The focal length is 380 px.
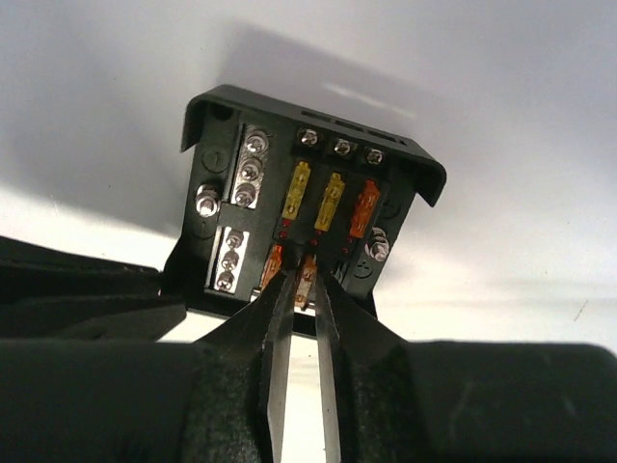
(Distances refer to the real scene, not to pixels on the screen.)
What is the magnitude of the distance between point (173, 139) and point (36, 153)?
2.29 inches

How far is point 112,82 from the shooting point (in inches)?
5.62

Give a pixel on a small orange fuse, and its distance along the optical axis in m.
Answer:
(306, 275), 0.142 m

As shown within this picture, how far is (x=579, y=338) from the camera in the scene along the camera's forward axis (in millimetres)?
202

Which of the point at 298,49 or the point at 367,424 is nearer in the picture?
the point at 367,424

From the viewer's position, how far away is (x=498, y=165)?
15.8 cm

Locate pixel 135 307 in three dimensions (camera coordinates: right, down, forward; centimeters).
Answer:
(-5.6, 2.3, 12.0)

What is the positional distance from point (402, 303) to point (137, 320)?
0.405ft

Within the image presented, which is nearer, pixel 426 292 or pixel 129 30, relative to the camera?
pixel 129 30

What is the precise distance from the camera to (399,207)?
144mm

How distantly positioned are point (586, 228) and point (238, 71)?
0.549 ft

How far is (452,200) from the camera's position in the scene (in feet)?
0.54

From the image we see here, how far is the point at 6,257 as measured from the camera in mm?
100

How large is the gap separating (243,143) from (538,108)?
116mm

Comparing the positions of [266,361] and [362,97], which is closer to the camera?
[266,361]

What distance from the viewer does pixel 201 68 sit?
0.14 m

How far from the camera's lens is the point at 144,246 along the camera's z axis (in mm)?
175

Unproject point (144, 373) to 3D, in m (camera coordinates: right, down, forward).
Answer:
(-0.014, 0.012, 0.032)
